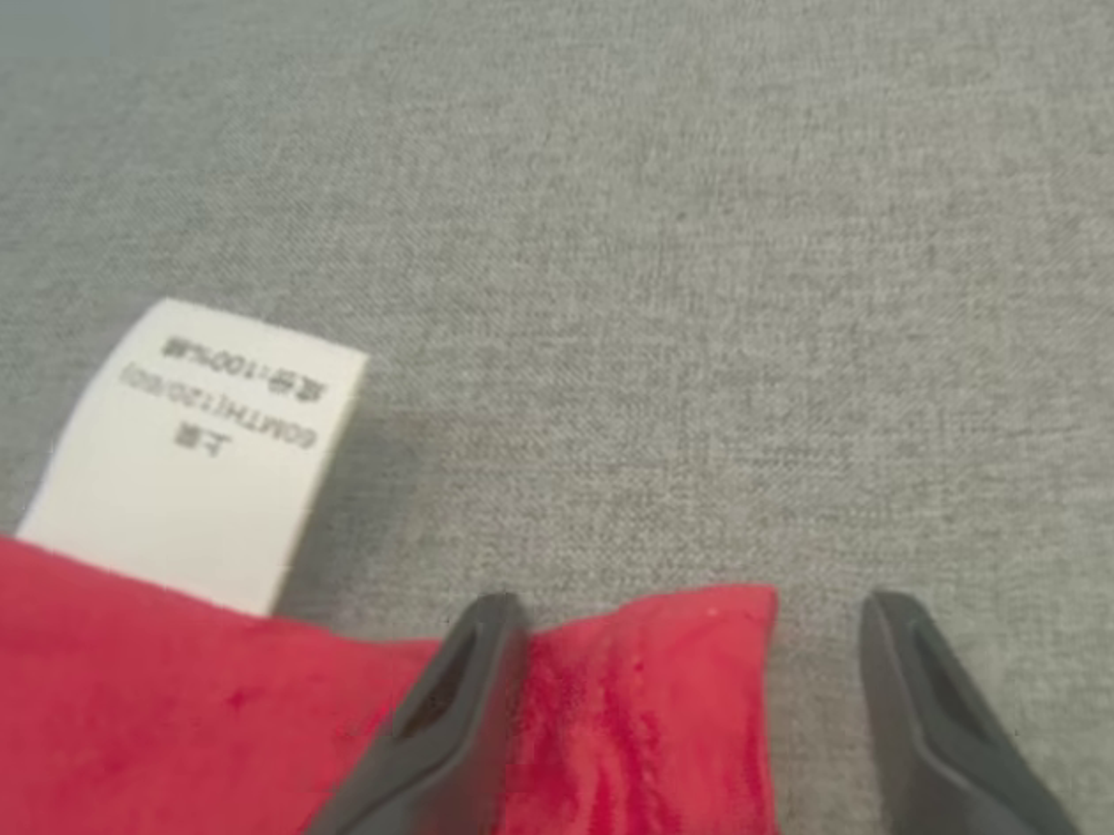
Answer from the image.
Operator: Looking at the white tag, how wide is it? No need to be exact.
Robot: 1 in
